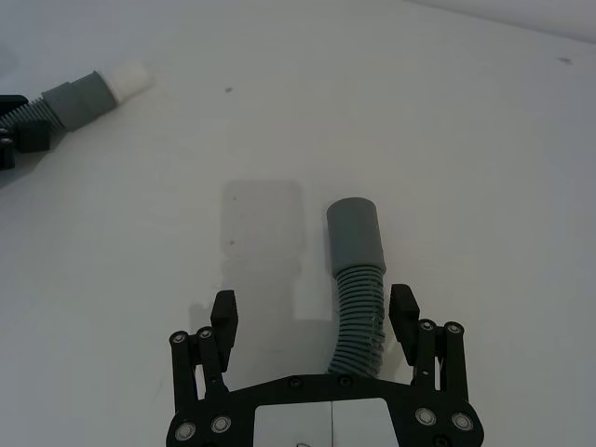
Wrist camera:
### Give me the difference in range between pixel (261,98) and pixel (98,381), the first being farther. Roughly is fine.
90 mm.

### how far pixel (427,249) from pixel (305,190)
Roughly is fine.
78 mm.

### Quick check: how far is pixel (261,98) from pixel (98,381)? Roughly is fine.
202 mm.

